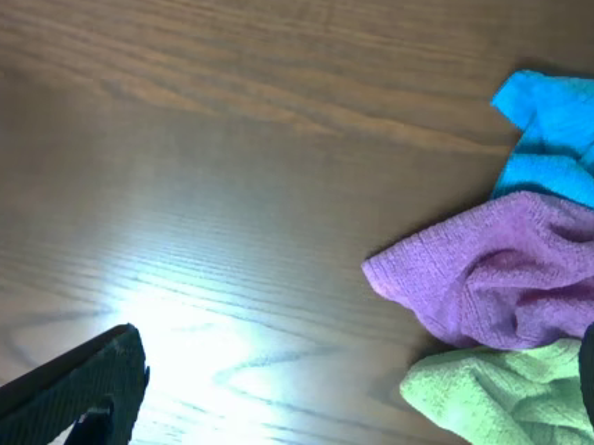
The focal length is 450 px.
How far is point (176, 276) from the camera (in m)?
0.387
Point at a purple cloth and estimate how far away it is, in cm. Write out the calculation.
Pixel: (530, 266)
Edges: (537, 194), (537, 345)
Apparent size = 345 - 194 = 151 px
Physical size ≈ 11.3 cm
Distance = focal length * physical size / apparent size = 450 * 11.3 / 151 = 33.7 cm
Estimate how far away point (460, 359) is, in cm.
33.9
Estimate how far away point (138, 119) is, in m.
0.380
